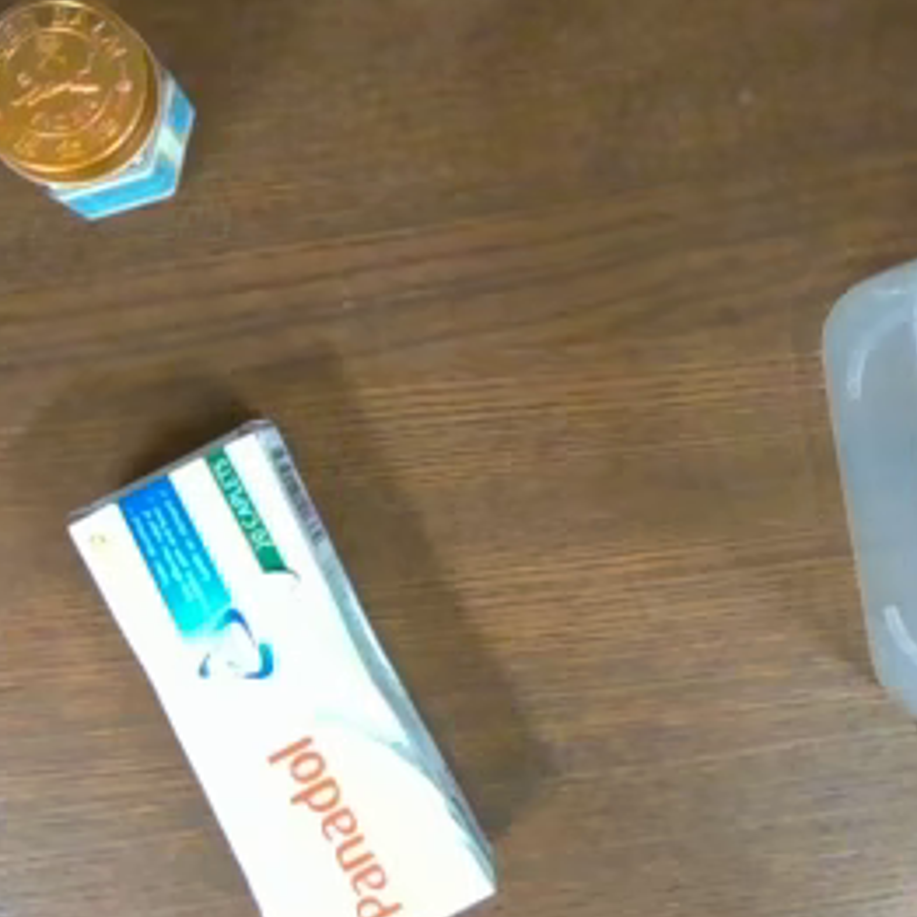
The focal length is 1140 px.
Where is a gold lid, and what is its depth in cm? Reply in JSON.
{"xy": [61, 78], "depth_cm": 24.1}
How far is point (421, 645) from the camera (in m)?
0.29
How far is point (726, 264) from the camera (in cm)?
29.5
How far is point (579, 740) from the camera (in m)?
0.29
